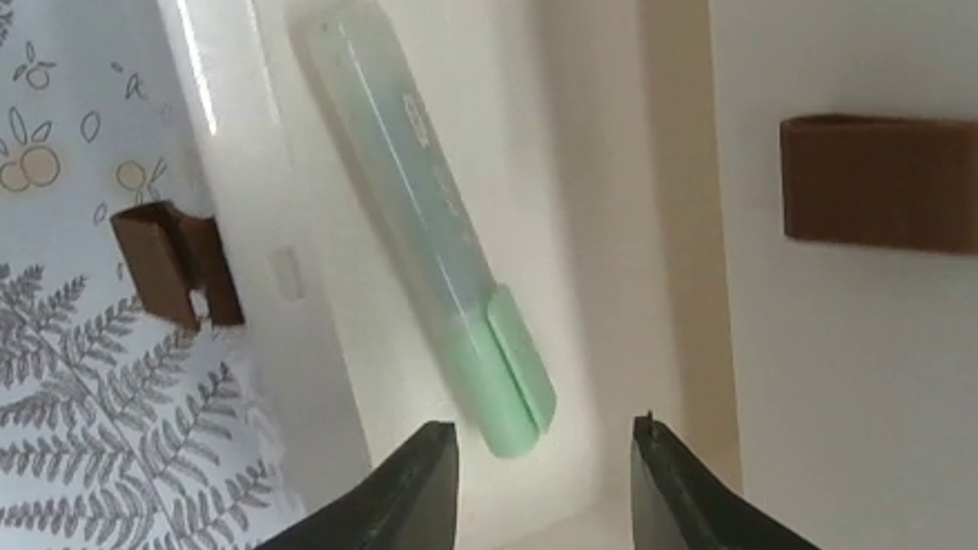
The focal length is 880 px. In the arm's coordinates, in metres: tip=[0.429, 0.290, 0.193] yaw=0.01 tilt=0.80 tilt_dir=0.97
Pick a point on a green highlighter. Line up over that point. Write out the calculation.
Green highlighter: pixel (484, 339)
Going straight down, the gripper lands at: (381, 334)
Error right in the image: about 0.023 m
Error up in the image: about -0.002 m
Image right, in the arm's axes = (cos(yaw), sin(yaw)) = (cos(0.01), sin(0.01)) = (1.000, 0.010)
Image up, in the arm's axes = (-sin(yaw), cos(yaw)) = (-0.010, 1.000)
Move = error right * image right + error up * image up = 0.023 * (1.000, 0.010) + (-0.002) * (-0.010, 1.000) = (0.023, -0.002) m
New position = tip + move = (0.429, 0.290) + (0.023, -0.002) = (0.452, 0.288) m
Length of the move = sqrt(0.023^2 + (-0.002)^2) = 0.023 m
Lined up already (within 0.02 m)? 0.023 >= 0.02, so no
